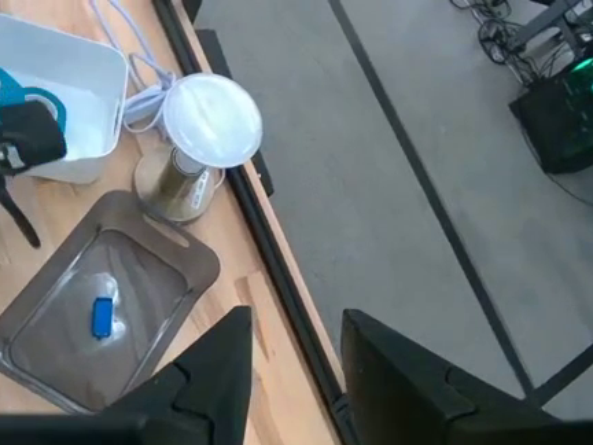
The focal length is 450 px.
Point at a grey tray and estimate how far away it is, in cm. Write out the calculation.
Location: (137, 263)
Edge pixels: (40, 394), (159, 223)
Apparent size = sqrt((159 - 40)**2 + (394 - 223)**2) = 208 px
Actual size ~ 21.2 cm
Distance from the camera = focal length * actual size / apparent size = 450 * 21.2 / 208 = 45.9 cm
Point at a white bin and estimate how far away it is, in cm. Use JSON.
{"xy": [55, 61], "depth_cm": 49.4}
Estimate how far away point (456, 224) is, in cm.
209.9
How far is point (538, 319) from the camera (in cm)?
212.3
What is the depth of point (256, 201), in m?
0.58
